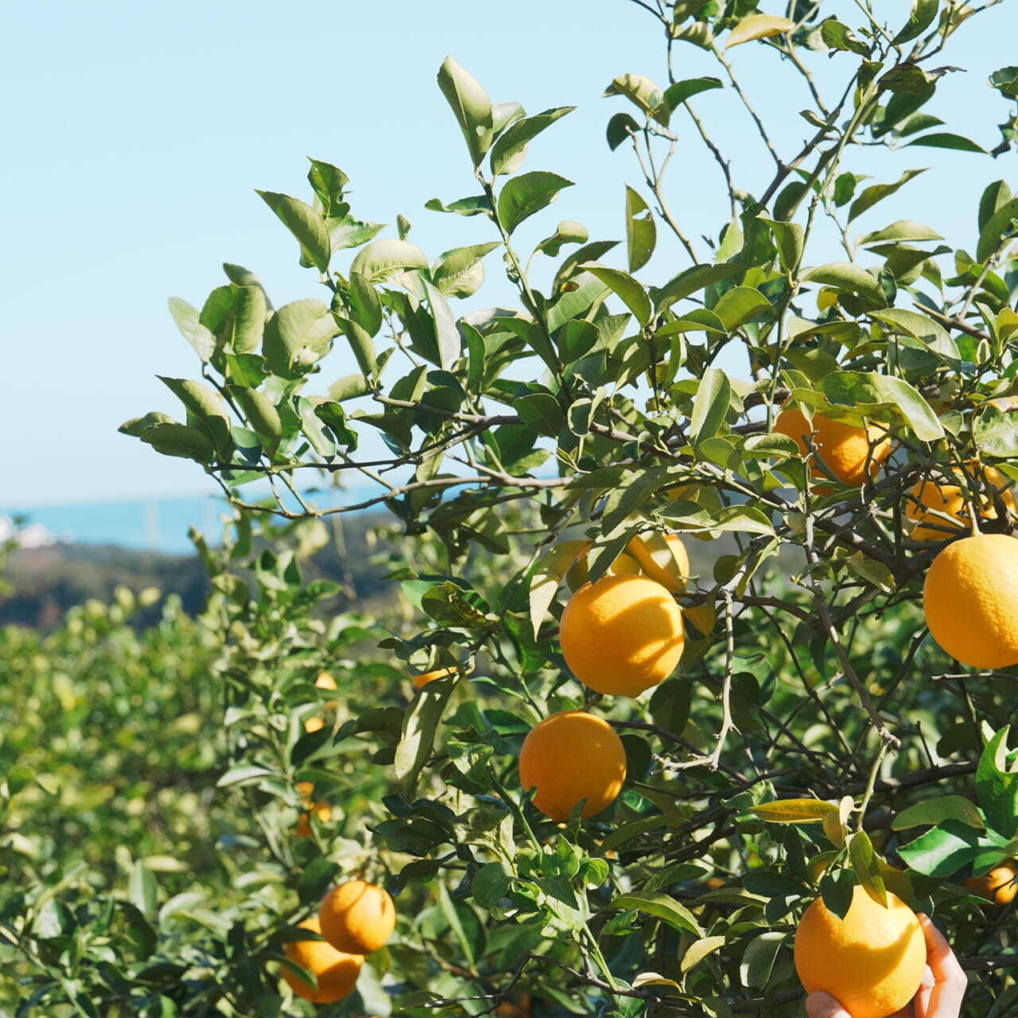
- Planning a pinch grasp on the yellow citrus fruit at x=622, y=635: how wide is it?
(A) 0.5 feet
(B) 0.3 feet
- B
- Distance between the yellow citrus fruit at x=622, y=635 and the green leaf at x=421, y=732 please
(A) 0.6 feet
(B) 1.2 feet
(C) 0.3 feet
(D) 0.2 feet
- A
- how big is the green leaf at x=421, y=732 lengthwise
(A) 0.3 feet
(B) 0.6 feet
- A
